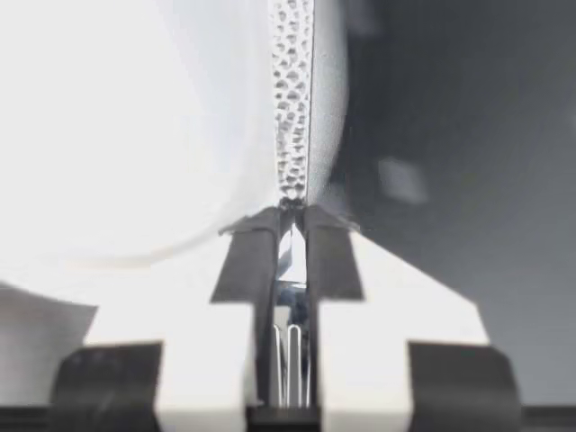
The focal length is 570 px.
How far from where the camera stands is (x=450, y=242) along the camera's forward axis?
0.255 m

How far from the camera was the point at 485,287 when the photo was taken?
26.0 centimetres

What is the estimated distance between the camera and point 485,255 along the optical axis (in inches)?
10.02

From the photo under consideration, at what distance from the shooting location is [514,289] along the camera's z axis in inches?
10.14

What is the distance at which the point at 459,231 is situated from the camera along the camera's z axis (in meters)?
0.253

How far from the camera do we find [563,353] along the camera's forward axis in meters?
0.263

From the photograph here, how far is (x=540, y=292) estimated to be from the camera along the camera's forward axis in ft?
0.839

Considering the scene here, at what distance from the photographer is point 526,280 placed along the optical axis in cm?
25.5
